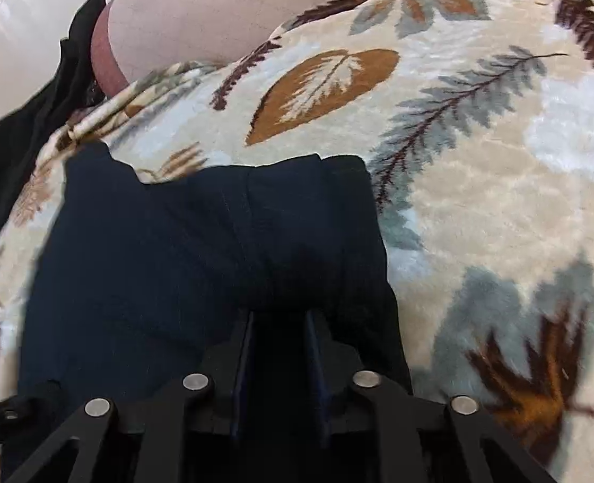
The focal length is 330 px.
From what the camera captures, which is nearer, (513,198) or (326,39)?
(513,198)

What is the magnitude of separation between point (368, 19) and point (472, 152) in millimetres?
251

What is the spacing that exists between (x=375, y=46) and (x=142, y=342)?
0.307 meters

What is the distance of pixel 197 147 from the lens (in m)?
0.270

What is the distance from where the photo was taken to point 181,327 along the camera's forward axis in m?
0.144

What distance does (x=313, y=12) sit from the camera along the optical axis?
1.143 ft

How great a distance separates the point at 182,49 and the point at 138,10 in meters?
0.112

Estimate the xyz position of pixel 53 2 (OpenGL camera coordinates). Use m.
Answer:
(-0.603, 0.601, -0.472)

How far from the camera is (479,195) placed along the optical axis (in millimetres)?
146

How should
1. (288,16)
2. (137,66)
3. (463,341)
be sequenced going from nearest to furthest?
1. (463,341)
2. (288,16)
3. (137,66)

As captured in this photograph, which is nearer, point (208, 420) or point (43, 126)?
point (208, 420)

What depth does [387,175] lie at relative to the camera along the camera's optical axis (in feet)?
0.577

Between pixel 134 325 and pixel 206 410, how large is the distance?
0.347 feet

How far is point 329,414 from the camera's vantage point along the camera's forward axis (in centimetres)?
7.1

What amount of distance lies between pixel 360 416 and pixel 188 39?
1.636 ft

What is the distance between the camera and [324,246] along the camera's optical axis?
0.127m

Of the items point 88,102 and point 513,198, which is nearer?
point 513,198

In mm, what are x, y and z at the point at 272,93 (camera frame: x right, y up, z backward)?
(-21, 135, -276)

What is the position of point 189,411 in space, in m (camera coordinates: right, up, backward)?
(-0.025, -0.041, -0.067)

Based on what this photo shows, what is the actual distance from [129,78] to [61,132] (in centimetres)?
15.3

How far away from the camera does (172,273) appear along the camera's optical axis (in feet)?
0.502

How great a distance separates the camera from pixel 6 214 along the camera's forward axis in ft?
1.333

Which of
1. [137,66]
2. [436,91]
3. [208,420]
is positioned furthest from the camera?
[137,66]
